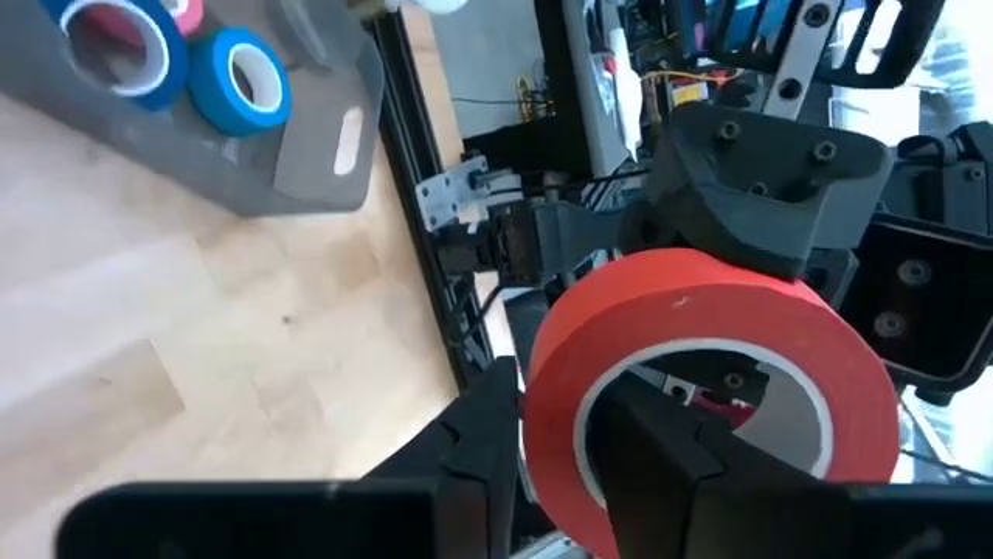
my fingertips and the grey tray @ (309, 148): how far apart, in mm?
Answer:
312 mm.
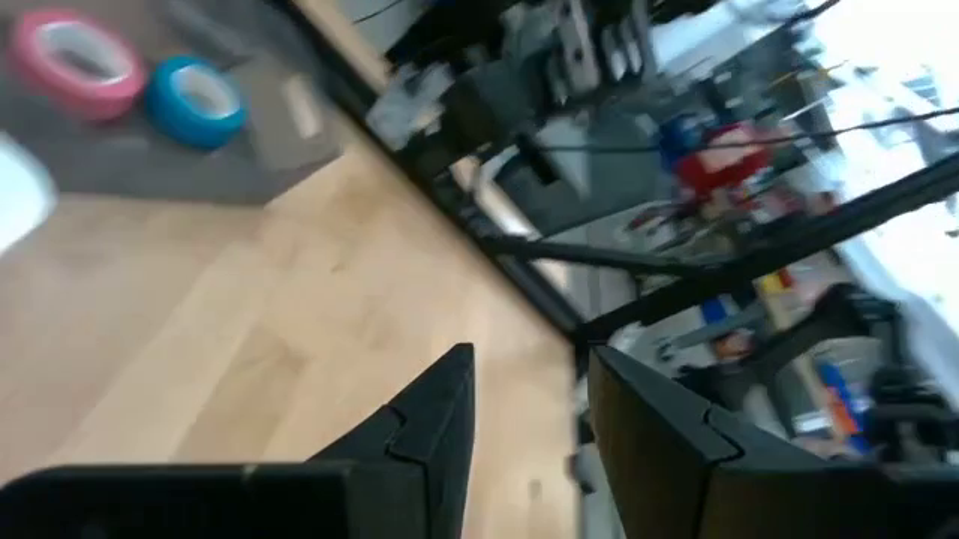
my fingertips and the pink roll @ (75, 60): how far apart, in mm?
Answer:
357 mm.
